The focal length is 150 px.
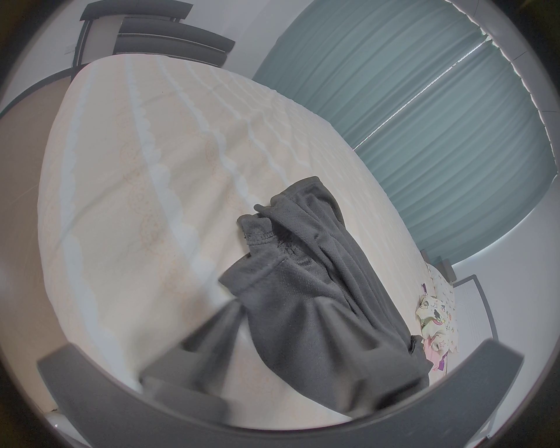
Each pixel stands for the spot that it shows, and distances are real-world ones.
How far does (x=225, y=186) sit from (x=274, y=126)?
0.760 ft

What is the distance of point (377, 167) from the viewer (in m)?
1.269

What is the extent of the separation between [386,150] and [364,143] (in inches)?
8.72

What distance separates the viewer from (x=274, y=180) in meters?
0.190

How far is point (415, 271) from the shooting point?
0.523 metres

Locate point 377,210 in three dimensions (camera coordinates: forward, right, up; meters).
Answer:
(0.483, 0.355, 0.049)

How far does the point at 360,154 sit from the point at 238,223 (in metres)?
1.615

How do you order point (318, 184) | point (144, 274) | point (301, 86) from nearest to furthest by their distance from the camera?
point (144, 274)
point (318, 184)
point (301, 86)

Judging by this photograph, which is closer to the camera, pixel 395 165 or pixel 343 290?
pixel 343 290

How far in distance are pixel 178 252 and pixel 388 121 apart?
1.728 meters

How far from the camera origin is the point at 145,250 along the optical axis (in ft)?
0.240

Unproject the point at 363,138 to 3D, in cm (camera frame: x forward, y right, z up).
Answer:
(123.8, 82.4, 83.2)

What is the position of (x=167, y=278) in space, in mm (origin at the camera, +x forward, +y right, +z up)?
(74, -66, -32)

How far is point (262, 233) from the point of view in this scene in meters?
0.117

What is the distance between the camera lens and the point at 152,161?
0.323 feet

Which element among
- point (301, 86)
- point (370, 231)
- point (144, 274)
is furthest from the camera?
point (301, 86)

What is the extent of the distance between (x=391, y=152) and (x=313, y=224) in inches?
62.42

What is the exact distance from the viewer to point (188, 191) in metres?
0.109

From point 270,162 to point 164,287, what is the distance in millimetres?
191

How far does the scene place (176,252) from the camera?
0.085 m

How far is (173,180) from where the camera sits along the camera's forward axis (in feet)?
0.343

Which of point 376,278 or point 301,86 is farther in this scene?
point 301,86

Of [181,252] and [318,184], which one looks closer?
[181,252]
